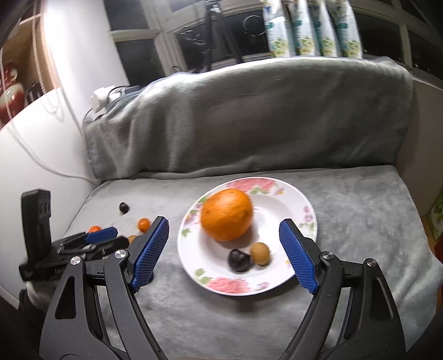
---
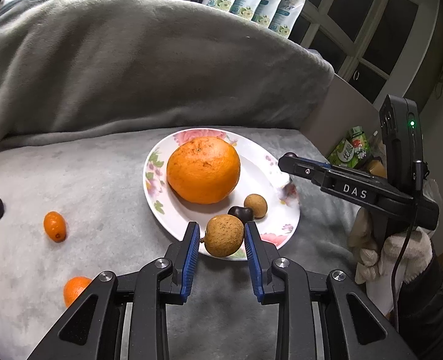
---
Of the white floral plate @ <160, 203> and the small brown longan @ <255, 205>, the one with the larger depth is the small brown longan.
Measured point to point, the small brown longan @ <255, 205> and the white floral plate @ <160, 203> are ten centimetres apart.
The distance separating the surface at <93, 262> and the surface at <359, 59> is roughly two hundred twenty-two centimetres.
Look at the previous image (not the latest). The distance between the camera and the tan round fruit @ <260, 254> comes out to seventeen centimetres.
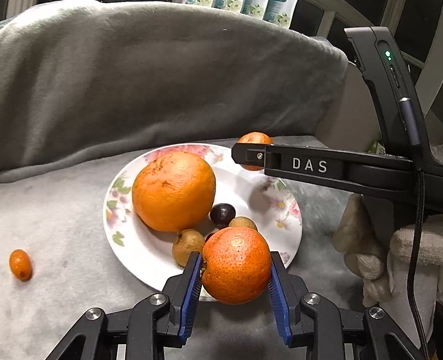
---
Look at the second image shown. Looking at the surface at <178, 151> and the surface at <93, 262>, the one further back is the surface at <178, 151>.
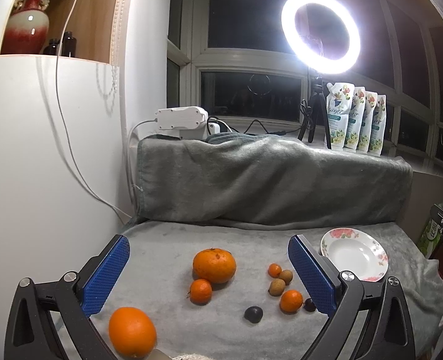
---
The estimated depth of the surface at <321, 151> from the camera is forty centimetres.
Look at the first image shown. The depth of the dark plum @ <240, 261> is eighteen centimetres.
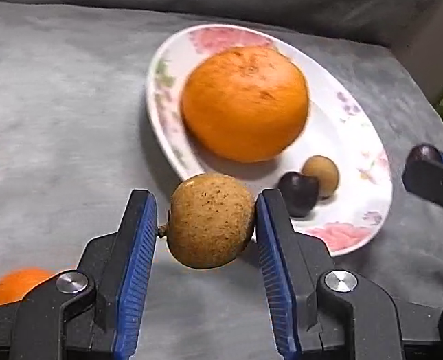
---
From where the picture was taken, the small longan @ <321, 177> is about twenty-six centimetres away.
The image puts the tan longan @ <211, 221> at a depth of twelve centimetres.
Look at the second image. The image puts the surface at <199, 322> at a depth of twelve centimetres.
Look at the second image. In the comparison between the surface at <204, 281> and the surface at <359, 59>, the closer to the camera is the surface at <204, 281>.
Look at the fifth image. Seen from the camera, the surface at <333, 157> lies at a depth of thirty centimetres.
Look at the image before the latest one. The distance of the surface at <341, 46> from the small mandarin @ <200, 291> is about sixty-nine centimetres.
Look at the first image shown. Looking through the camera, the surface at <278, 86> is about twenty-two centimetres away.
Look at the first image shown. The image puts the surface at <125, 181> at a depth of forty-four centimetres.
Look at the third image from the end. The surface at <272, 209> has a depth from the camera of twenty-one centimetres.
